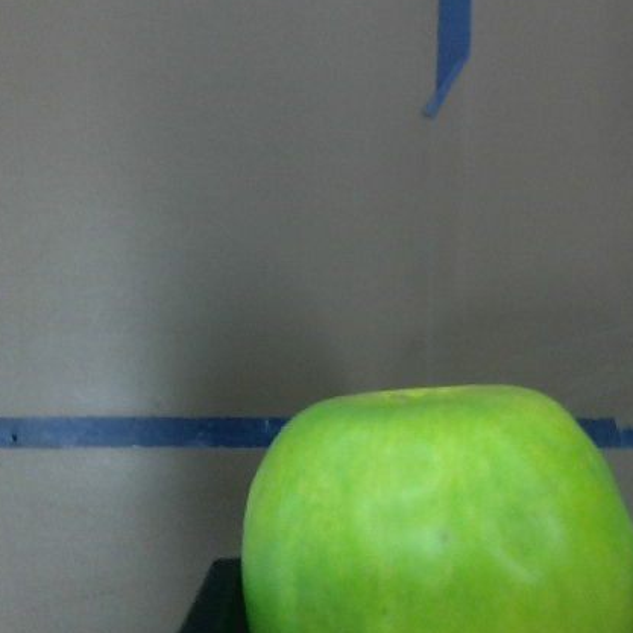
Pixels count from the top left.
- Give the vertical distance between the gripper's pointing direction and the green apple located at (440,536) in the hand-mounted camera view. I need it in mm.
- It's 25 millimeters up.
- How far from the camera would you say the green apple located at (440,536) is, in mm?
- It's 122 millimeters away.
